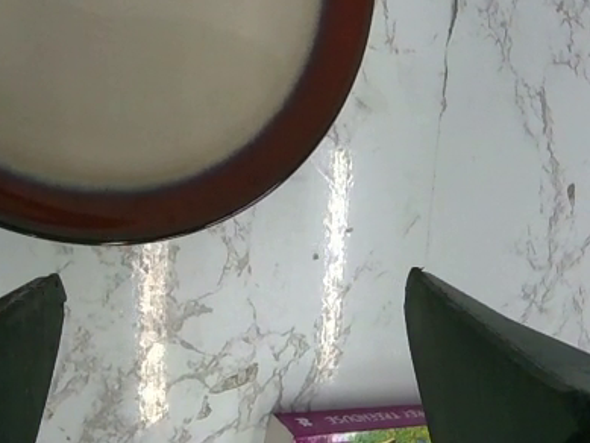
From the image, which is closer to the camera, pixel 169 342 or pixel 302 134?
pixel 302 134

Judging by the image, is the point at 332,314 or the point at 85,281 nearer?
the point at 85,281

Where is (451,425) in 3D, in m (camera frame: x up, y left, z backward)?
(-0.040, -0.031, -0.121)

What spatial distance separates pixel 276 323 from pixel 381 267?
0.215ft

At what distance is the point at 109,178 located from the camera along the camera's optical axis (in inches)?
7.77

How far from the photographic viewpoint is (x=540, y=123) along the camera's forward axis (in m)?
0.358

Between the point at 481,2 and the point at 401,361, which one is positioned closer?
the point at 481,2

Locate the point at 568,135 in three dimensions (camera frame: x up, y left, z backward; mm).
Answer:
(52, -163, -371)

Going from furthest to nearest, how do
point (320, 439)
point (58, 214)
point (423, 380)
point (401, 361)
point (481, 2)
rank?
point (401, 361), point (481, 2), point (320, 439), point (58, 214), point (423, 380)

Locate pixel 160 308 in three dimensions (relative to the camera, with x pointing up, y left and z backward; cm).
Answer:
(-3.9, 6.0, -26.2)

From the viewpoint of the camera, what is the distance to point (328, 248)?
0.301 m

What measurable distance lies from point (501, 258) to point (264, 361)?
160 mm

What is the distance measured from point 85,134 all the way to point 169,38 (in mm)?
47

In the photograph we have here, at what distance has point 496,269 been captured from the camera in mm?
364

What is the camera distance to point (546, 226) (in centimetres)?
37.9

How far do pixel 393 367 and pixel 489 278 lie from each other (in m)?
0.080

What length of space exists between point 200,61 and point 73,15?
0.156 ft

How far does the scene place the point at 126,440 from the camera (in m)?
0.267

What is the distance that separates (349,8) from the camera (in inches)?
9.15

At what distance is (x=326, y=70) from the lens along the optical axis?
0.760 feet

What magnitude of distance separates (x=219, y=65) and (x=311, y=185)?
0.088 metres

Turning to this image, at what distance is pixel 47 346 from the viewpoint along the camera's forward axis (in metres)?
0.134

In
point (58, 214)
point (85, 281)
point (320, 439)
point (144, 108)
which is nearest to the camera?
point (58, 214)
